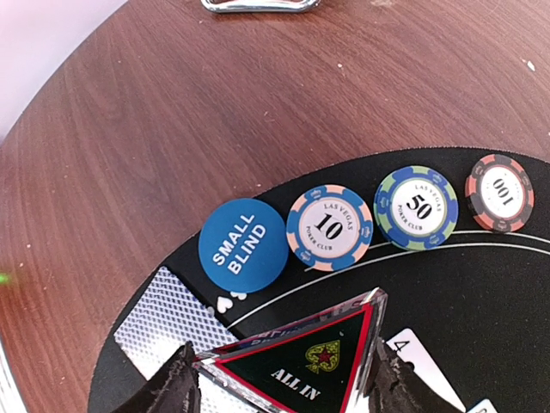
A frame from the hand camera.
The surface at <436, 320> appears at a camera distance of 0.118 m.
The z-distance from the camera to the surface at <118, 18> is 0.251 m.
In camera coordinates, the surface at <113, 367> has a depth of 0.148 m.
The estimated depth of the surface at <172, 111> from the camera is 0.187 m.
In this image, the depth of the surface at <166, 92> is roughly 0.194 m.
